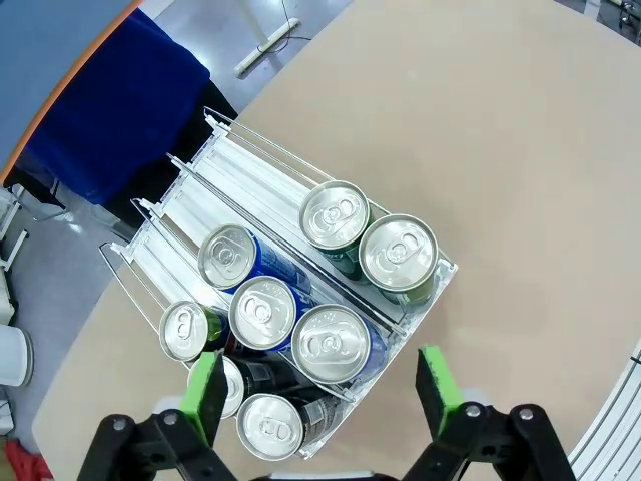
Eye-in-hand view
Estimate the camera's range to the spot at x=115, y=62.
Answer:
Around 0.440 m.
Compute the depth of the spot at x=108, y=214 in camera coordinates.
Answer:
Approximately 1.180 m.
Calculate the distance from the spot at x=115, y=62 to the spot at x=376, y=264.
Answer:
About 0.500 m, straight-line.
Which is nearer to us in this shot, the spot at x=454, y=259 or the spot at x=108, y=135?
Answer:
The spot at x=454, y=259 is nearer.
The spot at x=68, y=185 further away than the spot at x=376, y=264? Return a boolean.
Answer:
True
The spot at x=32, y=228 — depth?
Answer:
Around 2.007 m.
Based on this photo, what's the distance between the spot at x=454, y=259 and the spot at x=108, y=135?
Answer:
approx 0.545 m
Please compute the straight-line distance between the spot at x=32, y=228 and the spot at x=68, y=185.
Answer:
It's about 2.189 m.
